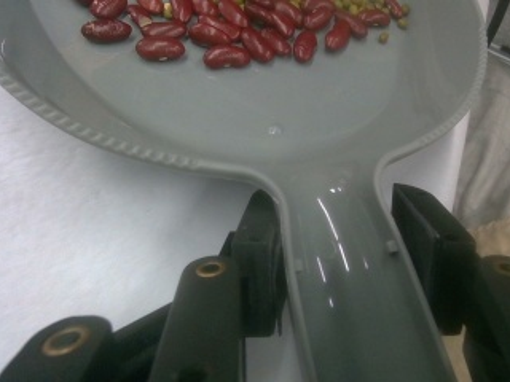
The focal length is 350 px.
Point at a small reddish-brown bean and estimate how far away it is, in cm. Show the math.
Location: (225, 56)
Endpoints: (203, 58), (249, 55)
Apparent span = sqrt((249 - 203)**2 + (58 - 55)**2) = 46 px
True span ~ 1.7 cm
Depth = focal length * true span / apparent span = 350 * 1.7 / 46 = 12.9 cm
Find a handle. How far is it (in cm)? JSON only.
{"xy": [370, 287], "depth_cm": 7.7}
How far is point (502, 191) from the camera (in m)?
0.274
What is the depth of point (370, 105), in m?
0.144
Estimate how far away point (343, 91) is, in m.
0.144
